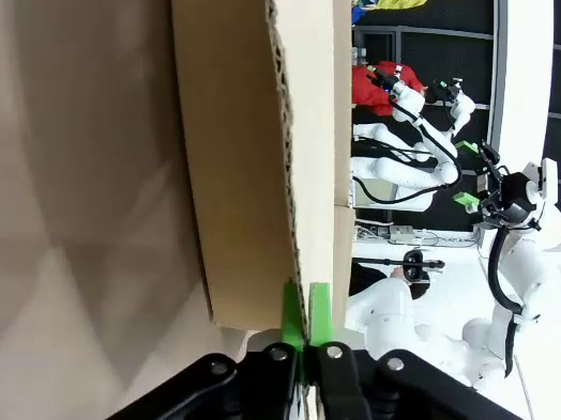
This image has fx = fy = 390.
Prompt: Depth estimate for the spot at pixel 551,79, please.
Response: From the viewpoint of this photo, the spot at pixel 551,79 is 357.9 centimeters away.

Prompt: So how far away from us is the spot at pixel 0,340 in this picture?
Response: The spot at pixel 0,340 lies at roughly 10.6 centimeters from the camera.

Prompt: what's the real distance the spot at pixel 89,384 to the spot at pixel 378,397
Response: The actual distance between the spot at pixel 89,384 and the spot at pixel 378,397 is close to 13.5 centimeters.

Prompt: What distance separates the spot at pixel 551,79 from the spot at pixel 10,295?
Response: Going straight from the spot at pixel 551,79 to the spot at pixel 10,295 covers 501.2 centimeters.

